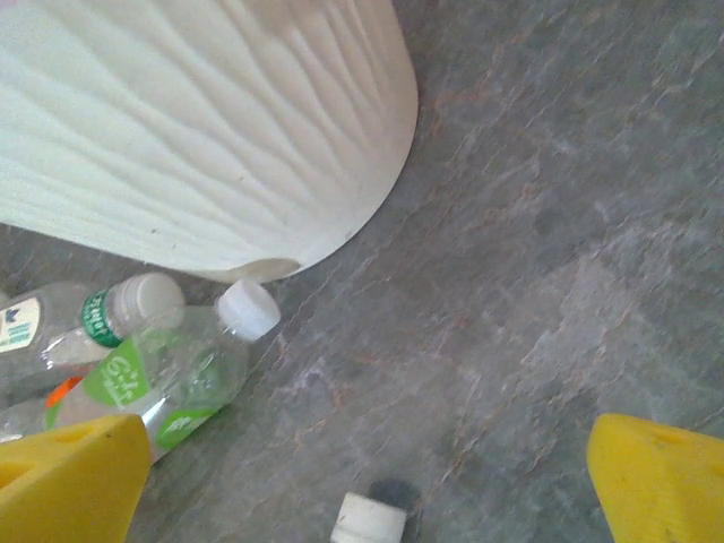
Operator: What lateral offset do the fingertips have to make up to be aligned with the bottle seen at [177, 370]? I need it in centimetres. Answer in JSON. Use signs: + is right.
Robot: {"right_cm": -9.8}
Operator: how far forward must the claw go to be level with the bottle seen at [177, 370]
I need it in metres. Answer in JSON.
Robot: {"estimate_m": 0.112}
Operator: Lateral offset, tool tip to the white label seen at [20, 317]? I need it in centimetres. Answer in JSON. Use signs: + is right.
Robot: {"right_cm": -22.1}
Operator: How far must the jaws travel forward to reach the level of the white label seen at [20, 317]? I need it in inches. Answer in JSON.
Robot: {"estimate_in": 6.7}
